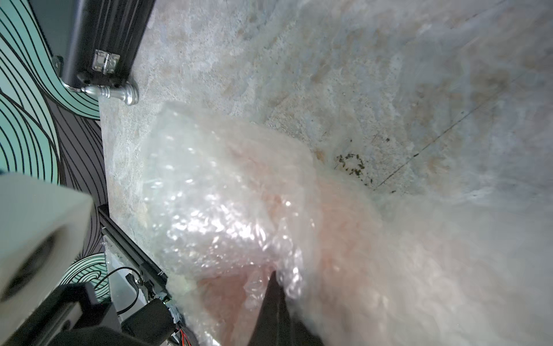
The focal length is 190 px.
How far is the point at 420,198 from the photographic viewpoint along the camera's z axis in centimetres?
13.1

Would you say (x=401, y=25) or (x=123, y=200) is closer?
(x=401, y=25)

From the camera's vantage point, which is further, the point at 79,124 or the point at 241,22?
the point at 79,124

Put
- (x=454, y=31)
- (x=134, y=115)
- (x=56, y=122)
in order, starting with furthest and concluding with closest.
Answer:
(x=56, y=122) > (x=134, y=115) > (x=454, y=31)

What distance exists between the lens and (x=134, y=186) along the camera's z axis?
34.5 centimetres

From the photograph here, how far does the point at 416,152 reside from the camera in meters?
0.13

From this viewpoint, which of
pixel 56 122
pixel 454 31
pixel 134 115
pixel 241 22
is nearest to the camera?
pixel 454 31

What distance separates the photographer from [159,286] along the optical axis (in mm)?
340

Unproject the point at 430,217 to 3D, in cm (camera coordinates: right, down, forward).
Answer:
(10.0, 2.9, 13.0)

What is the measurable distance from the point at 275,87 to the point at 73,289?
17.9 centimetres

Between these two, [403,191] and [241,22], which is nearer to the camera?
[403,191]

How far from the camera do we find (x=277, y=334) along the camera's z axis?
0.06m

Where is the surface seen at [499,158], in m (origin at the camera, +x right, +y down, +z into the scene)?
(0.123, -0.007, 0.109)

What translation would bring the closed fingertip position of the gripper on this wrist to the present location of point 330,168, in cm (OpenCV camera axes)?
(4.0, -5.3, 6.3)

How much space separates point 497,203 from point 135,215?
47.7 cm

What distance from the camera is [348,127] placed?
0.15m

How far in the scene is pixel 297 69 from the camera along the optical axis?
15.8cm

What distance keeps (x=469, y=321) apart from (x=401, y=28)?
17.9 cm

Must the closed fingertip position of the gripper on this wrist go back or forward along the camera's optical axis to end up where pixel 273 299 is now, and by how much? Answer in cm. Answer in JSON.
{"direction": "back", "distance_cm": 2.1}

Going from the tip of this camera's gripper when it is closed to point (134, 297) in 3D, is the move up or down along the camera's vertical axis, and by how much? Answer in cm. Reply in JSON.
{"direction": "down", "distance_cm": 18.9}

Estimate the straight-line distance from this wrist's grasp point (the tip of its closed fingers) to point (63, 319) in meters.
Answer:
0.10

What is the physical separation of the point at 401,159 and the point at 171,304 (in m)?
0.39

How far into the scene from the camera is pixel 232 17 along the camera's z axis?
0.18m

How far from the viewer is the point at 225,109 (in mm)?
201

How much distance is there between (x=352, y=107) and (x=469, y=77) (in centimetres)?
6.4

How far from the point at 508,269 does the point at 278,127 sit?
0.17 m

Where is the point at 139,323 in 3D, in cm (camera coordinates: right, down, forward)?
(-21.6, 21.6, 29.6)
